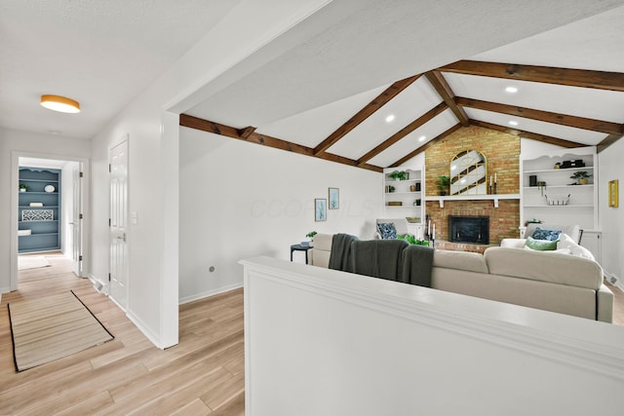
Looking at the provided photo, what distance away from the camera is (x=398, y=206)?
7809mm

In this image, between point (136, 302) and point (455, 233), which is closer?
point (136, 302)

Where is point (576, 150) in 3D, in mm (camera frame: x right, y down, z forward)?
(5094, -1107, 5266)

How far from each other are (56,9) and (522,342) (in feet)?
9.18

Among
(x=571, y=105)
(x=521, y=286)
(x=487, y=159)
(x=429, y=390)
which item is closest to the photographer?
(x=429, y=390)

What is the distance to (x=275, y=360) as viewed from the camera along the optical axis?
146 cm

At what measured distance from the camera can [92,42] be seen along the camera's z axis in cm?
200

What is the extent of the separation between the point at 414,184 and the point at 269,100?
5.93 metres

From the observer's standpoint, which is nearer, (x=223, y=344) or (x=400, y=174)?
(x=223, y=344)

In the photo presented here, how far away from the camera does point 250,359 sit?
159 centimetres

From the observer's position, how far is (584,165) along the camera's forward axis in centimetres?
536

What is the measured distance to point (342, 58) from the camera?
1.92 metres

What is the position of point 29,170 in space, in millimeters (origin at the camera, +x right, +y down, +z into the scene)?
(-7302, -984, 7078)

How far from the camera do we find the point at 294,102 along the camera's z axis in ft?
9.08

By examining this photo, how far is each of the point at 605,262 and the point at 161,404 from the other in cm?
643

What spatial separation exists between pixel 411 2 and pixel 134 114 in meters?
2.94

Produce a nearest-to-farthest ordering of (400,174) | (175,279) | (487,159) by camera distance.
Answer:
(175,279)
(487,159)
(400,174)

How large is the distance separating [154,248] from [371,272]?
81.1 inches

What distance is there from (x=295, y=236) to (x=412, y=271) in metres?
3.17

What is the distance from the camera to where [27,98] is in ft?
9.62

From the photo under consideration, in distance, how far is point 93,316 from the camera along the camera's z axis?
10.3 ft

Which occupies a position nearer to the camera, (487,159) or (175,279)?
(175,279)

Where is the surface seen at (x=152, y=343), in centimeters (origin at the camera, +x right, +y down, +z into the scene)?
(-148, 126, 254)
